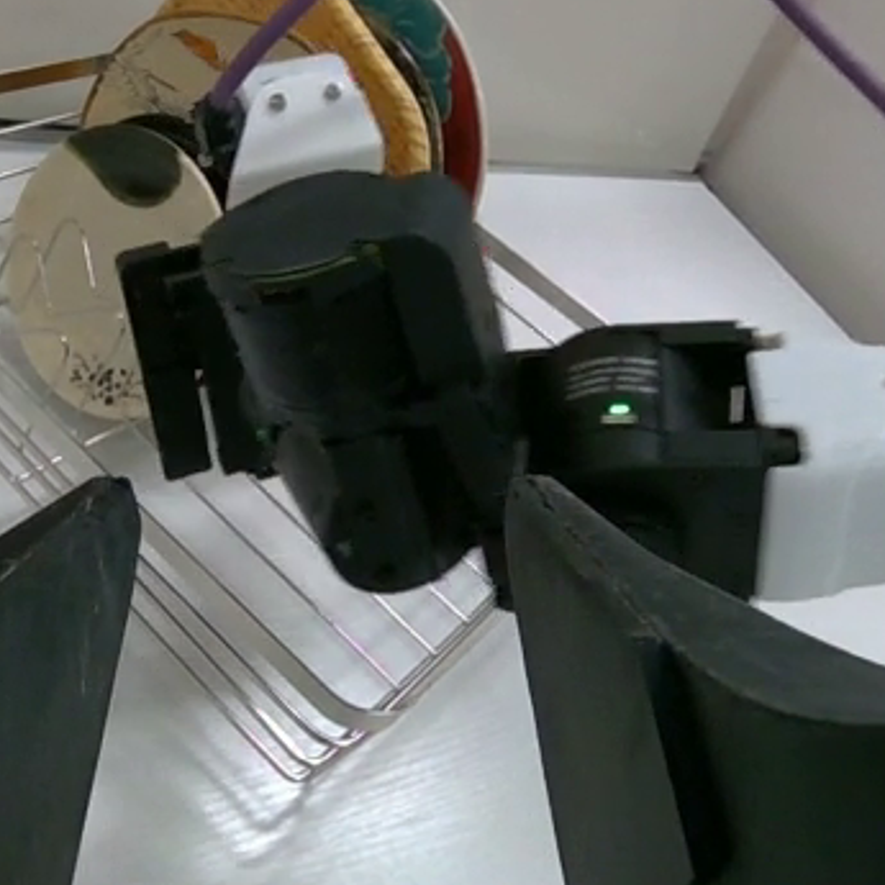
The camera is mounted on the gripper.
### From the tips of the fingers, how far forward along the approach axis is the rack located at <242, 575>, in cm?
16.4 cm from the fingertips.

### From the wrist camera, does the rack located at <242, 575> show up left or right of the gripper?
Going by the photo, left.

